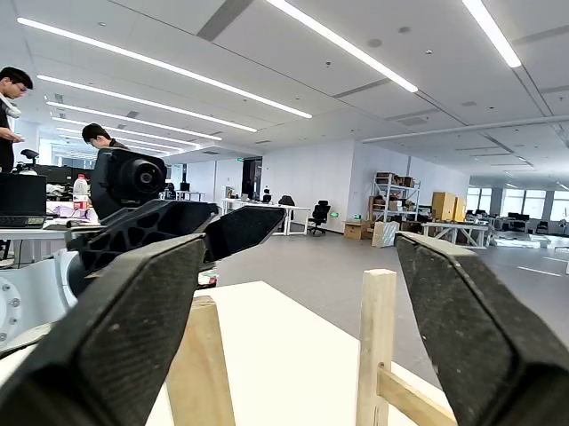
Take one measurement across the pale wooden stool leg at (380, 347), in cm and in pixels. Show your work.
Real span ≈ 2.5 cm
Opposite edges: (360, 347), (392, 348)
Apparent span = sqrt((392 - 360)^2 + (348 - 347)^2) = 32 px
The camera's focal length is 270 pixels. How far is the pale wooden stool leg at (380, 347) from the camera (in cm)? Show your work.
Depth = focal length * real span / apparent span = 270 * 2.5 / 32 = 21.1 cm
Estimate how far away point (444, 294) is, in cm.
6.8
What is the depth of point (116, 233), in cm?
16.4
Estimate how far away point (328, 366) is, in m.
0.450
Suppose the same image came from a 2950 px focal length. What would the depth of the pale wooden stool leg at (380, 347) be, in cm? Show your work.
Depth = focal length * real span / apparent span = 2950 * 2.5 / 32 = 230.5 cm
